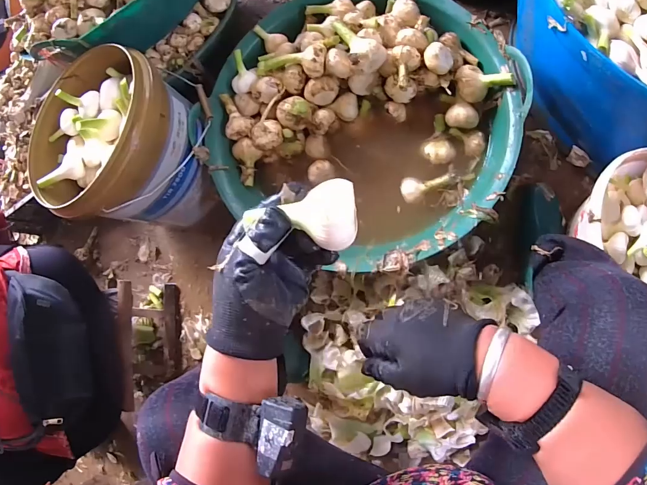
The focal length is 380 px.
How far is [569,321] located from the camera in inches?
11.43

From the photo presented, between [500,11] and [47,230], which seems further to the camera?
[47,230]

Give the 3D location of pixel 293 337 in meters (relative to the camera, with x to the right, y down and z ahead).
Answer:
(-0.057, 0.180, 0.699)

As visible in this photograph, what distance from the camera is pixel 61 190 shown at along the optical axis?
580 mm

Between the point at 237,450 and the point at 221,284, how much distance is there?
14.1 centimetres

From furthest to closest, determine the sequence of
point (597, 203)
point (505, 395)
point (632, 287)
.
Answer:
point (597, 203), point (632, 287), point (505, 395)

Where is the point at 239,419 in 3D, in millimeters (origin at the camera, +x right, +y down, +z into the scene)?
(-67, 143, 277)

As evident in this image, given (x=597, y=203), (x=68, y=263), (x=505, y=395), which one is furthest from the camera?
(x=68, y=263)

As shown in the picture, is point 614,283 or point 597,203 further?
point 597,203

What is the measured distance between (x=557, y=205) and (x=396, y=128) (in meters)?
0.334

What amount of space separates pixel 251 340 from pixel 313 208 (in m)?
0.116

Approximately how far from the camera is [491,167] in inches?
22.41

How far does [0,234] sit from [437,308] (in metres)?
0.925

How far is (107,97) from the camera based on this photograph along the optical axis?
556 mm

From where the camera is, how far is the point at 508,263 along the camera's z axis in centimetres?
64.5

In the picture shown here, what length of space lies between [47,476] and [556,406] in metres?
1.026

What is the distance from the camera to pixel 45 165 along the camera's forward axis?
56.7 cm

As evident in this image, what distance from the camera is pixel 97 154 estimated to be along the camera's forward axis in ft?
1.887

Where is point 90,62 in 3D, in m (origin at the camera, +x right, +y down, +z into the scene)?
(-0.422, -0.335, 0.540)

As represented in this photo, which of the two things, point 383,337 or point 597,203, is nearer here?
point 383,337

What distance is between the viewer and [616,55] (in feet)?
1.099

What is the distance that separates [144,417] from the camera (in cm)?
33.1

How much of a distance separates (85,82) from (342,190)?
60.9 cm
